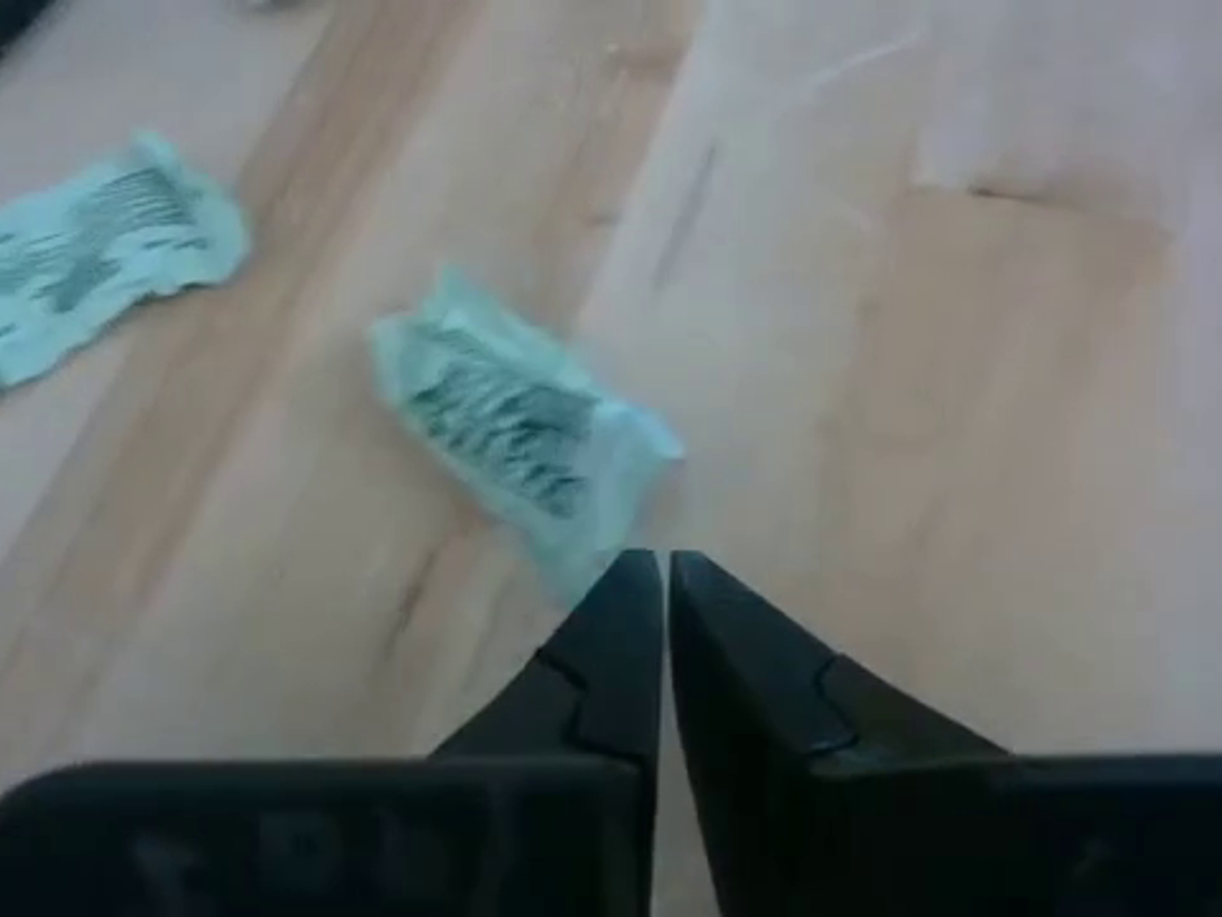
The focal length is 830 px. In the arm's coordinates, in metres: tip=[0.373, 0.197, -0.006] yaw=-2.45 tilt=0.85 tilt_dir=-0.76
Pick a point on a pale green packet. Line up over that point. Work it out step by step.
Pale green packet: pixel (558, 454)
Spot straight below the gripper: (682, 603)
Offset right in the picture ≈ -0.017 m
Offset up in the picture ≈ 0.020 m
Picture right, in the arm's axes = (cos(yaw), sin(yaw)) = (cos(-2.45), sin(-2.45)) = (-0.770, -0.638)
Picture up, in the arm's axes = (-sin(yaw), cos(yaw)) = (0.638, -0.770)
Move = offset right × picture right + offset up × picture up = -0.017 × (-0.770, -0.638) + 0.020 × (0.638, -0.770) = (0.026, -0.005) m
New position = tip + move = (0.373, 0.197) + (0.026, -0.005) = (0.399, 0.192) m
Distance to move = √(0.026² + (-0.005)²) = 0.026 m
Already lined up (within 0.02 m)? 0.026 ≥ 0.02, so no
